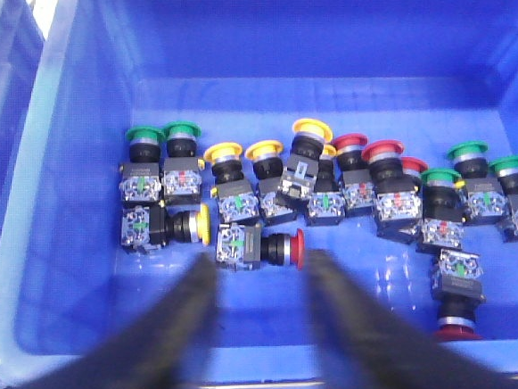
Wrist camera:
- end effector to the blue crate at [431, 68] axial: 0.388 m
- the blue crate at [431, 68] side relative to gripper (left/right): right
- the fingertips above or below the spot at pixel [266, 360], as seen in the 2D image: above
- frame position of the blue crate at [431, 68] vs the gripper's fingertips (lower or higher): higher
